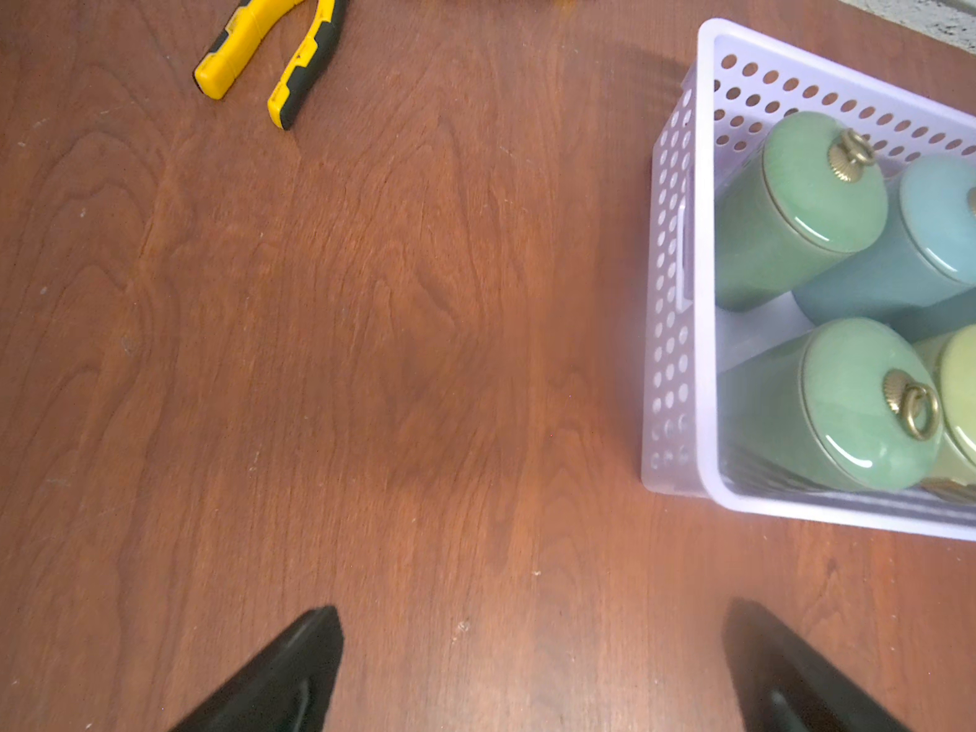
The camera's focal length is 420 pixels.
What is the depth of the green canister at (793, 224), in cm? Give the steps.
Actual size ≈ 7.2 cm
Edge pixels: (755, 155), (820, 272)
Apparent size = √((820 − 755)² + (272 − 155)²) = 134 px
Depth = focal length × actual size / apparent size = 420 × 7.2 / 134 = 22.6 cm
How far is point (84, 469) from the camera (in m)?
0.192
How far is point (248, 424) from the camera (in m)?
0.211
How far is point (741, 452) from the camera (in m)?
0.241
